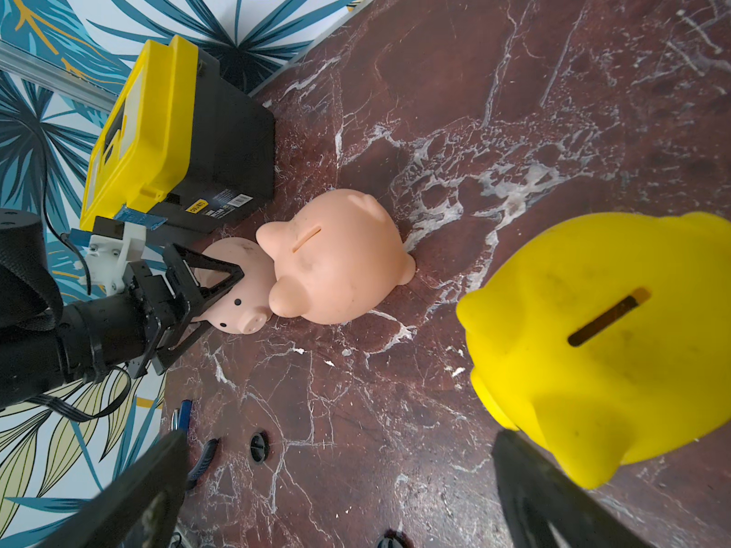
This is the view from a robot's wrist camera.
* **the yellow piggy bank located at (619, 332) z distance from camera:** 12.4cm
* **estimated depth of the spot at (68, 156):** 54.6cm
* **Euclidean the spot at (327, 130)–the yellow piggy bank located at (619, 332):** 36.3cm
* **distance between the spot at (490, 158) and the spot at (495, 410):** 18.3cm
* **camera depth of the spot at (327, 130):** 39.5cm
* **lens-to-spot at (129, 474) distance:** 7.1cm
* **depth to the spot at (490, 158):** 26.4cm
